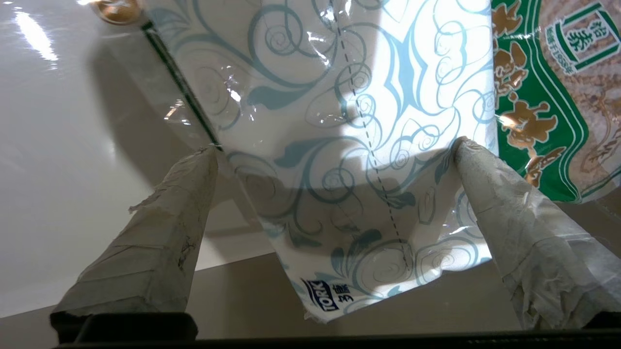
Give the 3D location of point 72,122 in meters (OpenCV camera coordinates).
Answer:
(-0.145, -0.032, 0.186)

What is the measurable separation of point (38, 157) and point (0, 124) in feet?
0.08

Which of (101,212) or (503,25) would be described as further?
(101,212)

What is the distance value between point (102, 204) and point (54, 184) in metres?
0.03

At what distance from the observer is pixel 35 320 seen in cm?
25.9

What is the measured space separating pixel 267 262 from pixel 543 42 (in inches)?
8.88

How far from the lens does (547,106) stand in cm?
15.2

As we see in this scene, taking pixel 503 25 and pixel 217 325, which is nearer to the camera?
pixel 503 25

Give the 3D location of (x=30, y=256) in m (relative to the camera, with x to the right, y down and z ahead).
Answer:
(-0.218, 0.062, 0.239)

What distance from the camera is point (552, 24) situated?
0.15 meters

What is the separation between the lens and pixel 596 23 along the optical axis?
152mm

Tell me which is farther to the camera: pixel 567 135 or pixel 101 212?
pixel 101 212

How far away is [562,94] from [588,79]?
1.5 cm

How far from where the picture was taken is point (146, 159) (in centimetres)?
20.8

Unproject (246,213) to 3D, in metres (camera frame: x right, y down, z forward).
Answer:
(-0.050, 0.029, 0.236)

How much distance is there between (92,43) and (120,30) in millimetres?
31

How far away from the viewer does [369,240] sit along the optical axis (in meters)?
0.13

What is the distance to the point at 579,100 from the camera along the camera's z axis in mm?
151

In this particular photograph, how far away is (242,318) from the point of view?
0.726ft

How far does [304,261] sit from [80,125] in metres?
0.17

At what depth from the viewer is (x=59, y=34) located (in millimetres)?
158
